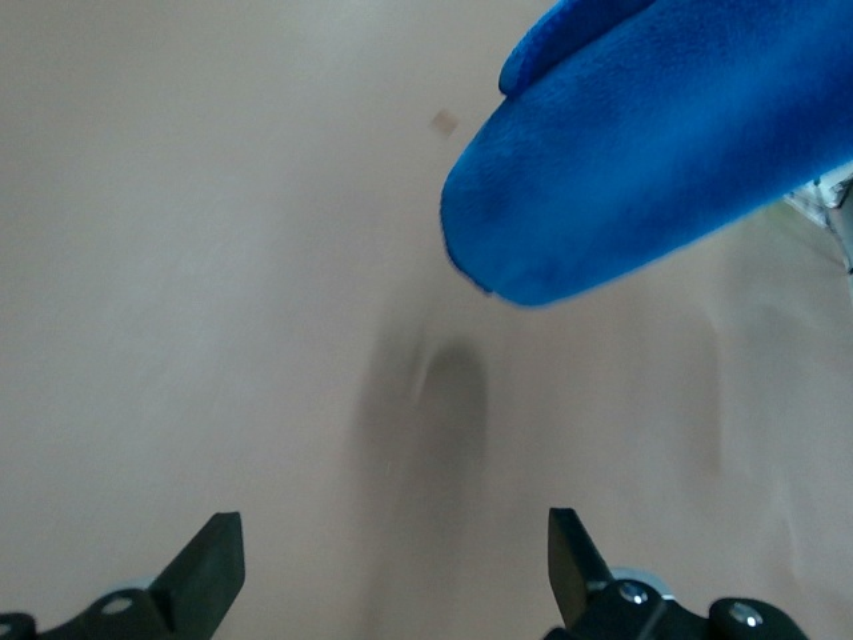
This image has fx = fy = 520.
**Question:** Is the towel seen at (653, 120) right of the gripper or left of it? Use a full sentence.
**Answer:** To reach the towel seen at (653, 120), the hand has to go right.

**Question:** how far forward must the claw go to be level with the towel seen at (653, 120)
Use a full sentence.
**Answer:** Moving straight along its axis, the tool tip reaches the level of the towel seen at (653, 120) after 7.7 cm.

